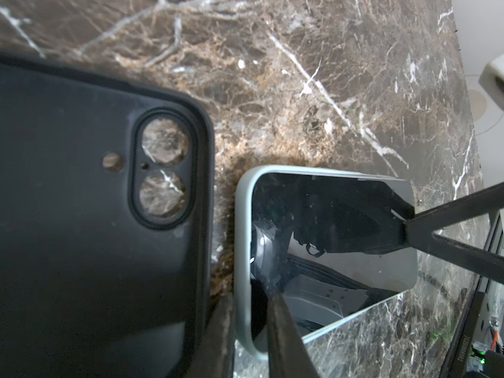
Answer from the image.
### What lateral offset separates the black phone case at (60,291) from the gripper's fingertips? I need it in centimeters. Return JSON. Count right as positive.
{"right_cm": -5.2}

